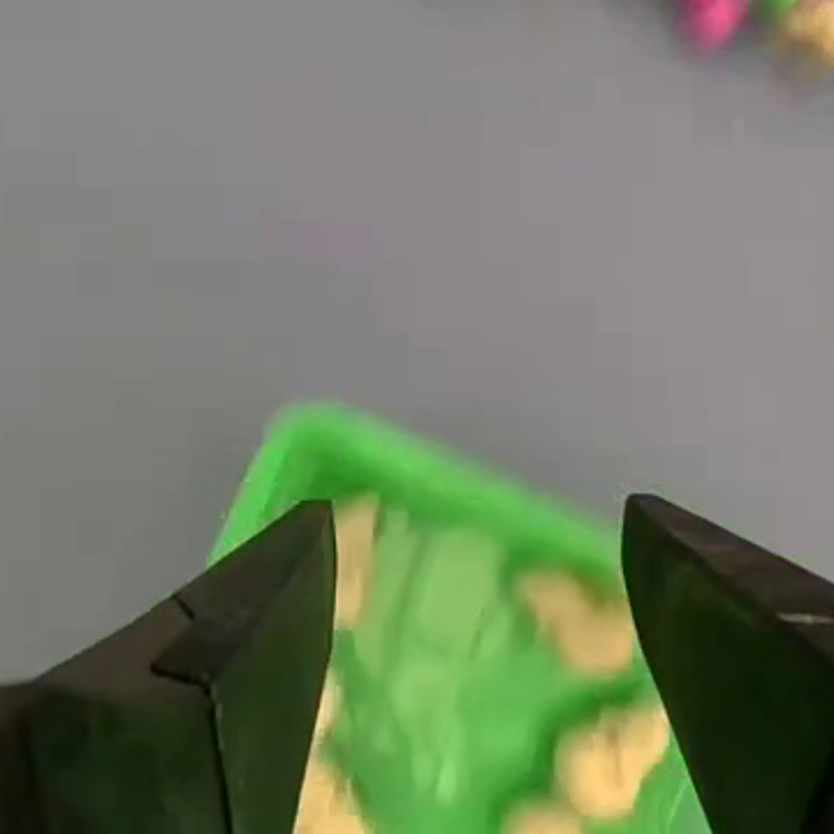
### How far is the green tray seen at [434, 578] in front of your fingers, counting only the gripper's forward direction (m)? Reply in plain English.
The along-axis distance from the fingertips to the green tray seen at [434, 578] works out to 0.069 m.

